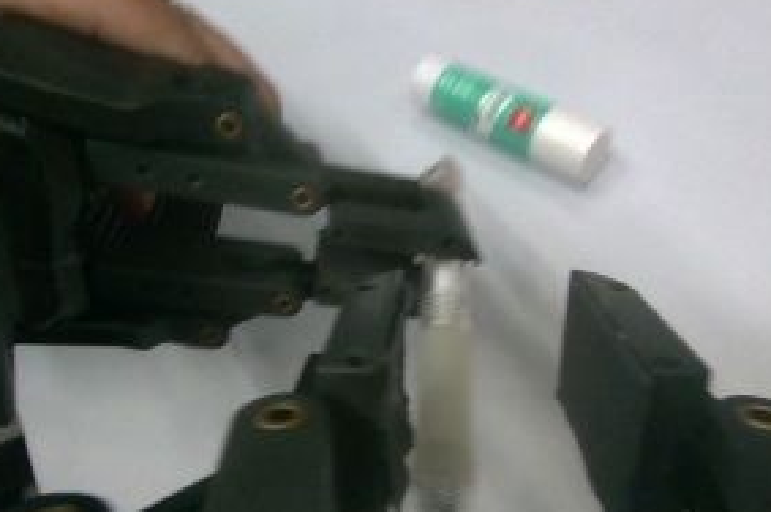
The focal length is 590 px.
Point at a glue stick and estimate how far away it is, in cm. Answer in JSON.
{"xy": [521, 121], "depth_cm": 25.2}
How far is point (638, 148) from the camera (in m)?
0.263
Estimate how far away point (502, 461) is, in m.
0.207
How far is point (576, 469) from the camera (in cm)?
20.1
